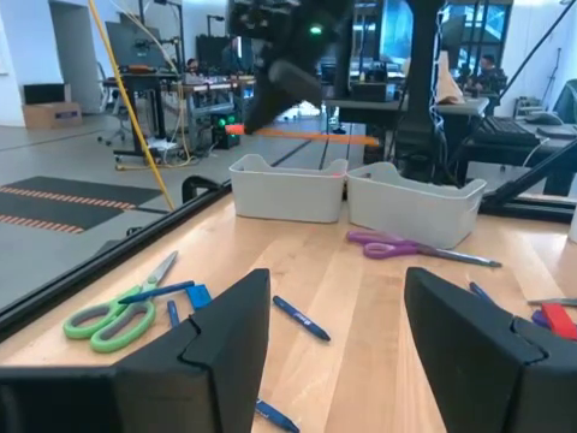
Query: Please tell me the depth of the spot at pixel (153, 226) as seen from the camera. In feet, please. Return JSON.
Result: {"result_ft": 1.9}
Query: Distance, the spot at pixel (129, 141) to the spot at pixel (275, 280) in feet? Return JSON.
Result: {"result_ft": 16.5}
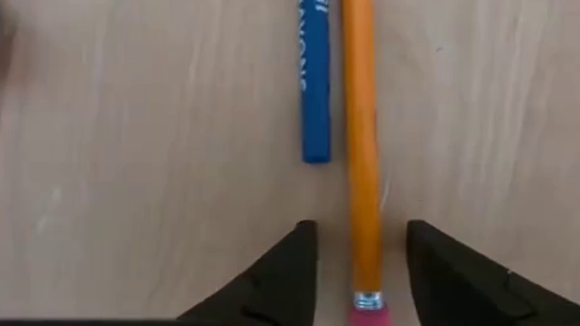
Query: Please tell me the depth of the spot at pixel (231, 105) as seen from the camera. In feet, please. Return JSON.
Result: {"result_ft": 0.3}
Query: Distance, the spot at pixel (231, 105) to the spot at pixel (53, 304) in feet? Return JSON.
Result: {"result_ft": 0.2}
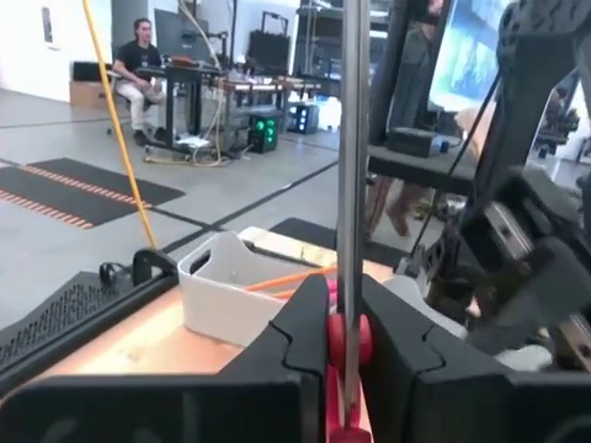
Query: Please tell me the depth of the spot at pixel (239, 343) as seen from the camera. In feet, please. Return JSON.
Result: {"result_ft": 1.5}
Query: Distance, the spot at pixel (166, 222) to the spot at pixel (198, 355) in feet? Return JSON.
Result: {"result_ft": 8.2}
